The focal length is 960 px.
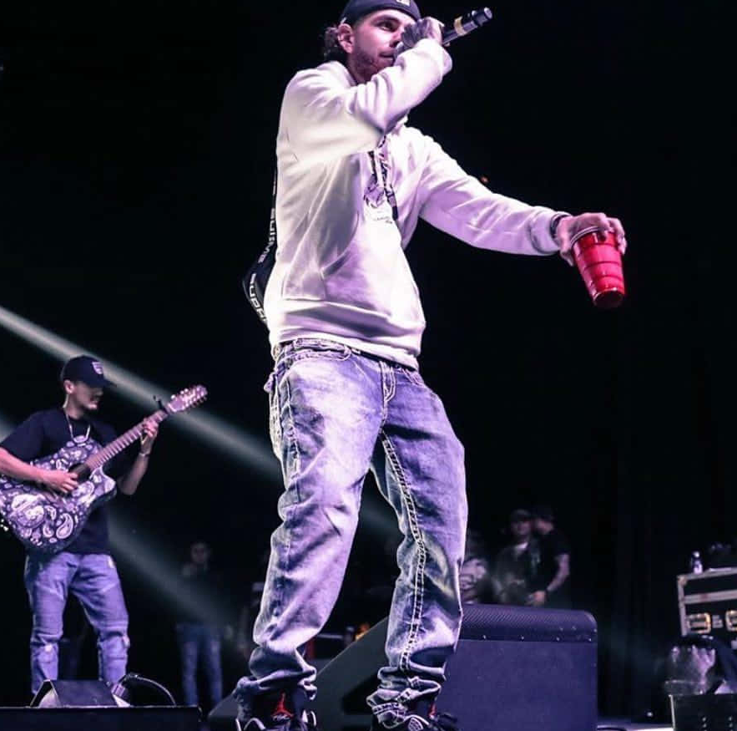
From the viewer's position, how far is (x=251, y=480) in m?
10.1

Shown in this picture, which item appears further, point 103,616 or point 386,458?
point 103,616

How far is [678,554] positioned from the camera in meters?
7.58

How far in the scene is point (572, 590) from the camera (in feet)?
28.0

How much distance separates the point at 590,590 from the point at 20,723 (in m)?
7.19

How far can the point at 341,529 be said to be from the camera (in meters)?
2.07

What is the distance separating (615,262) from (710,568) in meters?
4.93

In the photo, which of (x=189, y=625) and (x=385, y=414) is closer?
(x=385, y=414)

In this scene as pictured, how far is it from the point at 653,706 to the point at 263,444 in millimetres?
4701

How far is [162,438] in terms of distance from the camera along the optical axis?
32.7 feet

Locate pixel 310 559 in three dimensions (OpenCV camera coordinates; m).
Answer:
(-0.12, 0.41, 2.02)

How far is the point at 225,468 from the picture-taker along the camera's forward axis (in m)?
10.1

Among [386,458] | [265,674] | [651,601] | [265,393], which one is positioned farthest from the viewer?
[265,393]

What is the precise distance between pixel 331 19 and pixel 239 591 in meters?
5.61

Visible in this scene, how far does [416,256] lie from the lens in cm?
914

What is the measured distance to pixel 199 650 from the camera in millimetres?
8253

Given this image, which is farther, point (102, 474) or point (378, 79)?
point (102, 474)

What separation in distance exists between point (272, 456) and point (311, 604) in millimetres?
7913

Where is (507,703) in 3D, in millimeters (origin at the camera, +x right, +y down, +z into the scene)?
(372, 903, 2552)

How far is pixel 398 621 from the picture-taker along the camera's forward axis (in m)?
2.25

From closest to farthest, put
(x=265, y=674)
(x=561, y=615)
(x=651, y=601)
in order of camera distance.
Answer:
(x=265, y=674)
(x=561, y=615)
(x=651, y=601)

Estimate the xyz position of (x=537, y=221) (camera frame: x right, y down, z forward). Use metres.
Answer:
(0.44, -0.37, 2.49)

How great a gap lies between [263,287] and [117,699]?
1037mm
